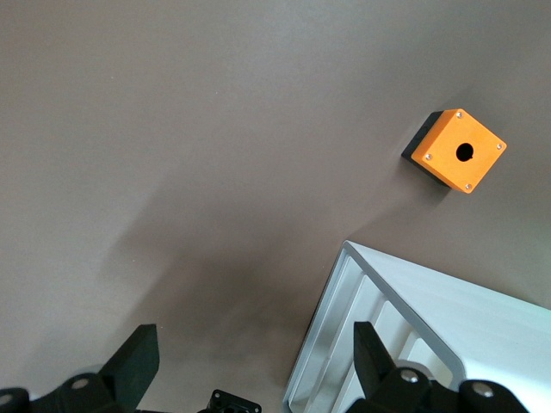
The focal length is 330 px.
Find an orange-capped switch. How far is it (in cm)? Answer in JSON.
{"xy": [452, 146], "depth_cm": 38.9}
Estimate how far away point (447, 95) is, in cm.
43.5
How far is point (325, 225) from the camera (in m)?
0.468
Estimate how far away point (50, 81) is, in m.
0.411
